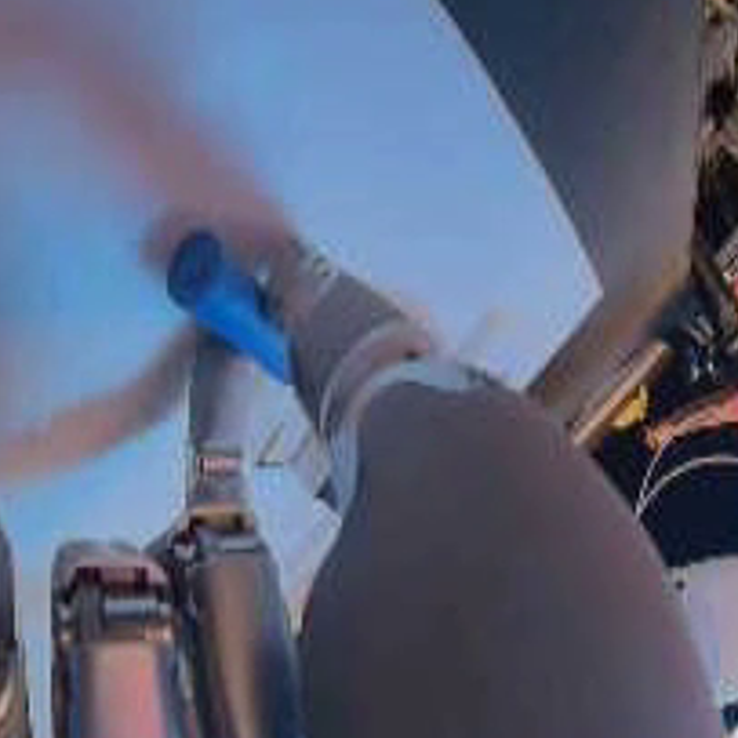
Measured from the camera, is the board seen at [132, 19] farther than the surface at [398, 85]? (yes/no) No
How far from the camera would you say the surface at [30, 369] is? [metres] 0.090 m
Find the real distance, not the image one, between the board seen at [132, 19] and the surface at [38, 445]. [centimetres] 8.3 cm
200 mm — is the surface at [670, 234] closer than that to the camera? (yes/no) No
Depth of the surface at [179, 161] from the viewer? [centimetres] 9.0 cm
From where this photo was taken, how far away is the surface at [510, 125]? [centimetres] 15.4 cm
